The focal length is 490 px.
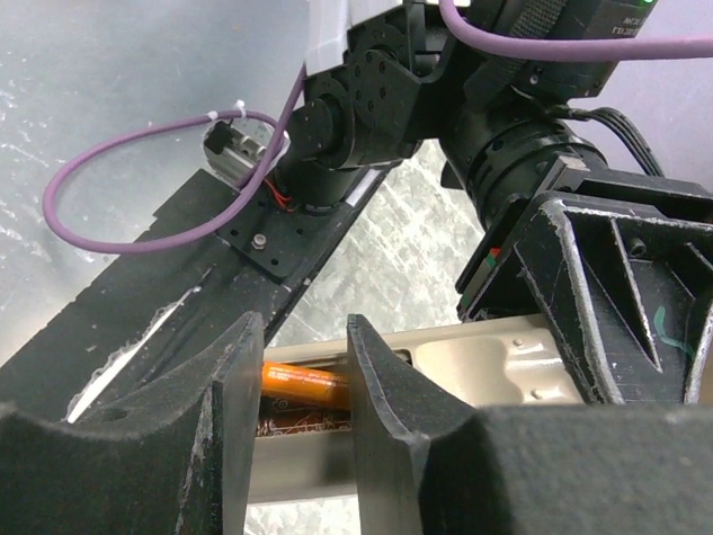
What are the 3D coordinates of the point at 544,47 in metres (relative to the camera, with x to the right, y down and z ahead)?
(0.076, -0.089, 0.202)

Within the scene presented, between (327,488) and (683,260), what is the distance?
14.2 centimetres

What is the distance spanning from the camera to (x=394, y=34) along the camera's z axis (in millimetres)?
263

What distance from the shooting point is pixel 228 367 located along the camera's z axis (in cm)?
9.7

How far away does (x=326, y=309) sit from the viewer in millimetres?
403

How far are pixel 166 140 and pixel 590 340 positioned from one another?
38.0cm

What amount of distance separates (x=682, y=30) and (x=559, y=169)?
467mm

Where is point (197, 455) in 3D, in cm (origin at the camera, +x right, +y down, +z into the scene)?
(-2.3, 2.7, 6.8)

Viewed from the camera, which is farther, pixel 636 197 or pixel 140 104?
pixel 140 104

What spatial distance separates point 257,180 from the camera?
335 millimetres

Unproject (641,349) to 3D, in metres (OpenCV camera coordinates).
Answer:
(0.082, 0.024, 0.145)

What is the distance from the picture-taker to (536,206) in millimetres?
162

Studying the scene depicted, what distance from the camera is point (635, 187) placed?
179 millimetres

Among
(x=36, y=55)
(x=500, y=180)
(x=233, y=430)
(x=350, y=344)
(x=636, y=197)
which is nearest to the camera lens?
(x=233, y=430)

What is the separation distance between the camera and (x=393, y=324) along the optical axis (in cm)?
42.4

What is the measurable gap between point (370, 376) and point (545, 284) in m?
0.083

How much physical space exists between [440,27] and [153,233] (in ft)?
0.810

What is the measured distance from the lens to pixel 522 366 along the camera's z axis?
146mm

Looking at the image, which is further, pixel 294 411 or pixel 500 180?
pixel 500 180

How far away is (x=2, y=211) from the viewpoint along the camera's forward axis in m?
0.327

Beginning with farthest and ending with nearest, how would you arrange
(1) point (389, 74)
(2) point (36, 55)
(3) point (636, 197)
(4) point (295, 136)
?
1. (2) point (36, 55)
2. (4) point (295, 136)
3. (1) point (389, 74)
4. (3) point (636, 197)

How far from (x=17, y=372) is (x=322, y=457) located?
0.803 ft

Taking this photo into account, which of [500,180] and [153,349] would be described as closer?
[500,180]
